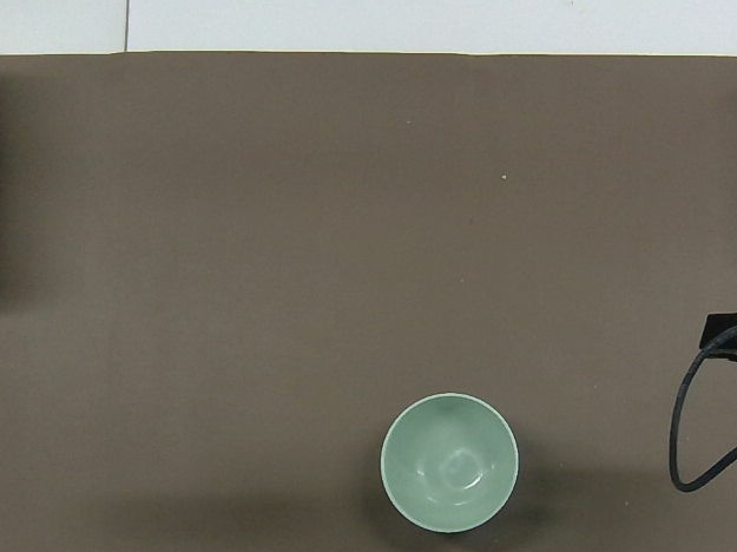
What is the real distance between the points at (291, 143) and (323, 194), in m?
0.068
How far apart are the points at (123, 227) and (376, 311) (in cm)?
29.1
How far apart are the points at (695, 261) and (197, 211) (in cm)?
54.6
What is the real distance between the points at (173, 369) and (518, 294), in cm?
37.8
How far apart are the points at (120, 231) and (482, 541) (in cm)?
51.4
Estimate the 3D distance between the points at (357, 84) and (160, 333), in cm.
34.8
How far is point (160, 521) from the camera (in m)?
0.844
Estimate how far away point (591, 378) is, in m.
0.859
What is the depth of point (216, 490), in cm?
84.8
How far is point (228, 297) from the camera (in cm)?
87.4
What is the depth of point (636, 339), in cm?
86.9
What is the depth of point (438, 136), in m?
0.891
